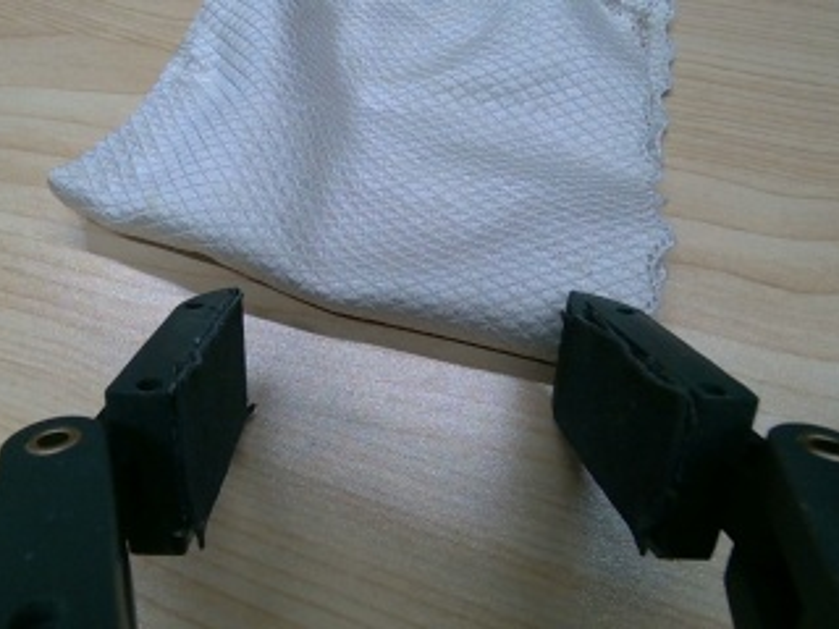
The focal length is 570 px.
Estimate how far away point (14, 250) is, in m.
0.123
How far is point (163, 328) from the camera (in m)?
0.079
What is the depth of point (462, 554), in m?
0.094
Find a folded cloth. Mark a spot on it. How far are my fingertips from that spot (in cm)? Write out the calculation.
Where the fingertips would meet: at (400, 347), depth ≈ 11.2 cm
Folded cloth: at (405, 158), depth ≈ 13.1 cm
Ahead = object depth - fingertip depth = 13.1 - 11.2 = 1.9 cm
Right of the fingertips ≈ 0.3 cm
Down from the fingertips ≈ -4.2 cm
Total distance = sqrt(ahead^2 + right^2 + down^2) = sqrt(1.9^2 + 0.3^2 + (-4.2)^2) = 4.6 cm
